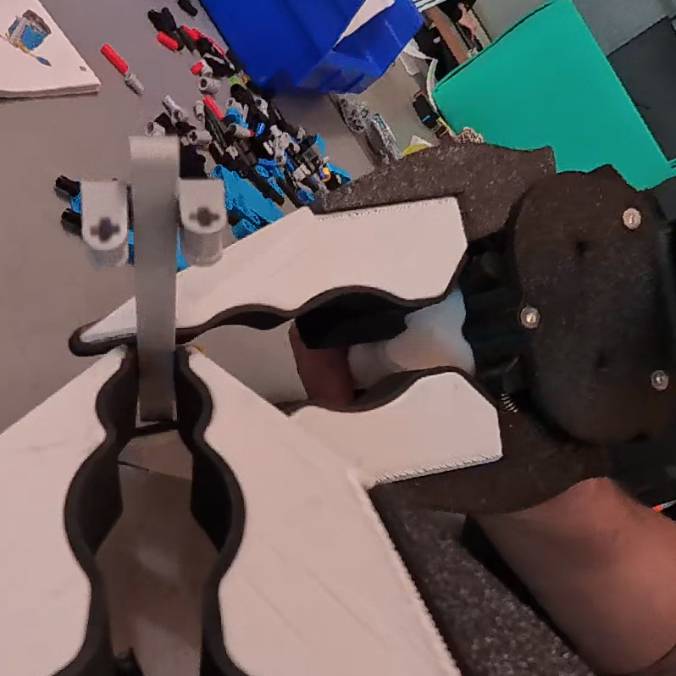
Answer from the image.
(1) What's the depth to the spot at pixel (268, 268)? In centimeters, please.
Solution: Somewhere near 16.2 centimeters.
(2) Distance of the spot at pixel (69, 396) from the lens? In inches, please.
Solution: The camera is 4.2 inches from the spot at pixel (69, 396).
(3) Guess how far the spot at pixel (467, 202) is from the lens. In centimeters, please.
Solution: 19.2 centimeters or so.
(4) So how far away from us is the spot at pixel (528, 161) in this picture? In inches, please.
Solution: 8.0 inches.
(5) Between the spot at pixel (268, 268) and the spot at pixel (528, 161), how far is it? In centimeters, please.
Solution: Roughly 8.1 centimeters in a straight line.
